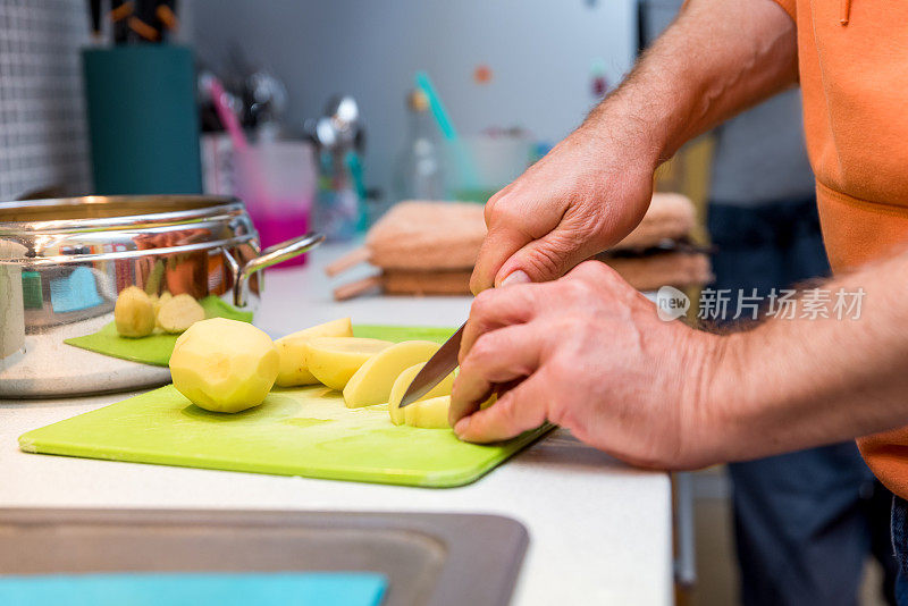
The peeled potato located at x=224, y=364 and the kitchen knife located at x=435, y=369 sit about 125 mm from each other.
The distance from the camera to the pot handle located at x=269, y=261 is 1024 mm.
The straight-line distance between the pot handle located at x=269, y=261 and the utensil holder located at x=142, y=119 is 546 mm.
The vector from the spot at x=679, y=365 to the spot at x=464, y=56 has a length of 1304 mm.
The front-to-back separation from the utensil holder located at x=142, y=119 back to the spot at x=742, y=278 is 463 mm.
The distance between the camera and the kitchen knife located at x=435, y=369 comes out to 860 mm.
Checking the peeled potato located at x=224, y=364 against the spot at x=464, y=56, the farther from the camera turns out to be the spot at x=464, y=56.
